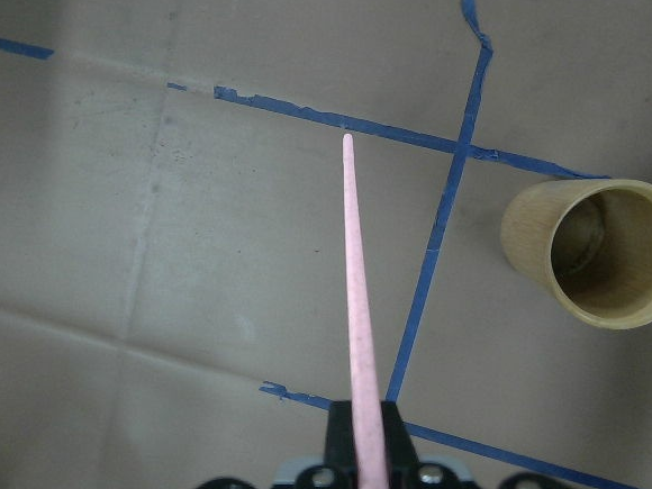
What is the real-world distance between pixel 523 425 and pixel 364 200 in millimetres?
230

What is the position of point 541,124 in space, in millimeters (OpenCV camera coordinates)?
(167, -94, 403)

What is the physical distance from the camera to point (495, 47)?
15.75 inches

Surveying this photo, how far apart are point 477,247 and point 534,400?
0.137 metres

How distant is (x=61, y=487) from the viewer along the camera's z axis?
19.81 inches

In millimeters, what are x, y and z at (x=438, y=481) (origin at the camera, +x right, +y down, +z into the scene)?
(24, 50, 110)

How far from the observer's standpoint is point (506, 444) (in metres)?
0.438

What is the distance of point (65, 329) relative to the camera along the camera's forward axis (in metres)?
0.481

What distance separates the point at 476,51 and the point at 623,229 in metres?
0.172

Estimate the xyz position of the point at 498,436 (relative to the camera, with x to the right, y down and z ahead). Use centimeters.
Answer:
(14.6, 16.2, 43.8)

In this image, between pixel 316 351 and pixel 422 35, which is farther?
pixel 316 351

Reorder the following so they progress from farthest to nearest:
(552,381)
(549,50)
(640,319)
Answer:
1. (552,381)
2. (549,50)
3. (640,319)

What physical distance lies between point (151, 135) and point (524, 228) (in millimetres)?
311

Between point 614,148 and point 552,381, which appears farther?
point 552,381

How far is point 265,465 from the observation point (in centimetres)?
47.0

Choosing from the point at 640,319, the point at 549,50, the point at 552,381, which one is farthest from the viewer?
the point at 552,381

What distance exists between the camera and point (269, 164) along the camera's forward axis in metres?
0.436

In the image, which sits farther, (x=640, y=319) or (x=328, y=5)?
(x=328, y=5)

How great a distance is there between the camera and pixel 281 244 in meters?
0.443

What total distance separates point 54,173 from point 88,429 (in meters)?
0.241

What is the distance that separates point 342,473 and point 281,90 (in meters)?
0.362

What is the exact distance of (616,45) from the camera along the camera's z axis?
1.273 ft

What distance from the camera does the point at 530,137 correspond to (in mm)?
405
